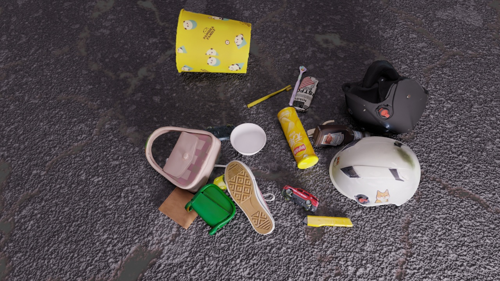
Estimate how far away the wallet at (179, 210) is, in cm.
111.0
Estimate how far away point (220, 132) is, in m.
1.219
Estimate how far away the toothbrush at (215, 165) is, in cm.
118.0
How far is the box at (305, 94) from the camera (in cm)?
132.1
